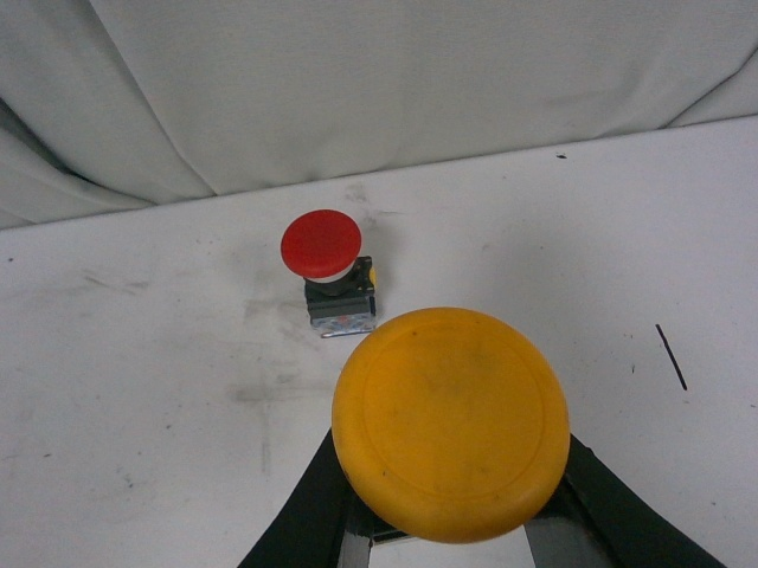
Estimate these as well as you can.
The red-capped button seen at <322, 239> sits 215 mm from the camera.
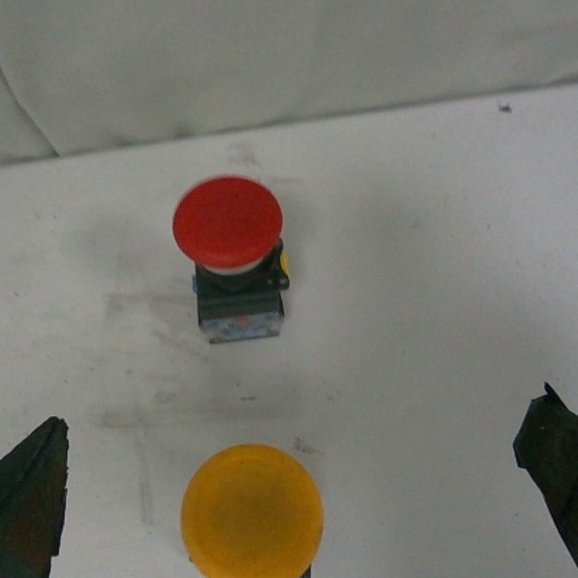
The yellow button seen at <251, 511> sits 146 mm from the camera.
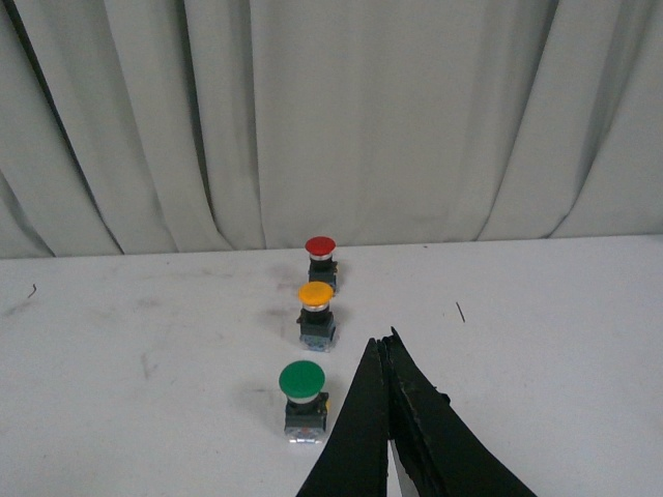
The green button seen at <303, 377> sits 336 mm from the camera.
